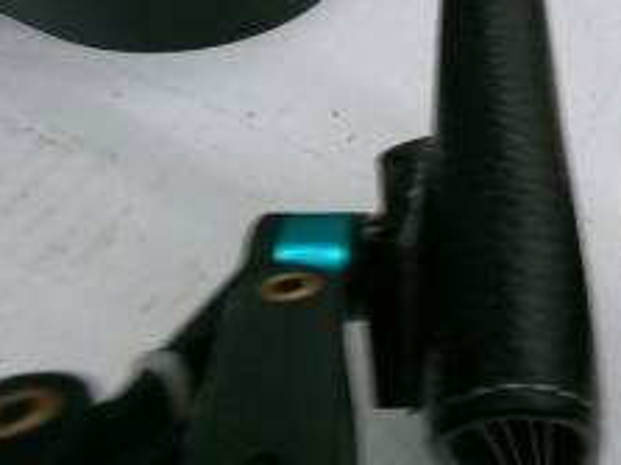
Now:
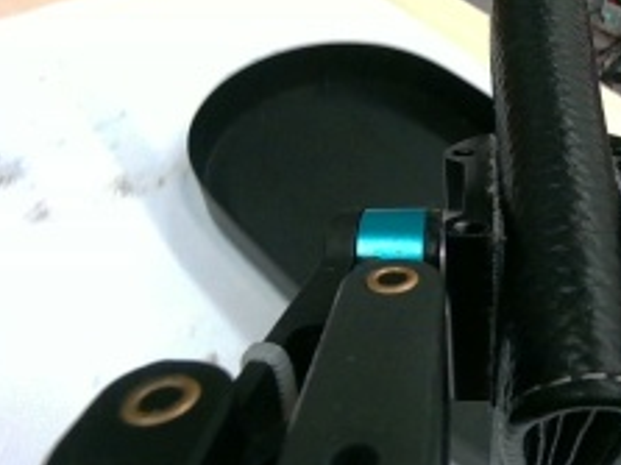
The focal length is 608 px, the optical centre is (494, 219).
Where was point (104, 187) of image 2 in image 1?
out of view
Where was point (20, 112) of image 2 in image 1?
out of view
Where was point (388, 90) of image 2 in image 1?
out of view
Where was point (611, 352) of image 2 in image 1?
on the gripper
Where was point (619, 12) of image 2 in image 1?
out of view
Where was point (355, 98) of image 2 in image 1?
out of view
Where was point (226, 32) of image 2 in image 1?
out of view
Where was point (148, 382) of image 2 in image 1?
on the gripper
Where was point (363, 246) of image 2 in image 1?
on the gripper
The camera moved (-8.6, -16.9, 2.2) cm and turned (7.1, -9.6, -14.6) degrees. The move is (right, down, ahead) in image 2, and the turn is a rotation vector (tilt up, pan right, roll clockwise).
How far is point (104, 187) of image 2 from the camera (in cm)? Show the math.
Same point in image 1: out of view, so can't triangulate
Depth by eye ≈ 31.4 cm
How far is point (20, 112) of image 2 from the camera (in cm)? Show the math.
Same point in image 1: out of view, so can't triangulate
Depth by eye ≈ 34.3 cm
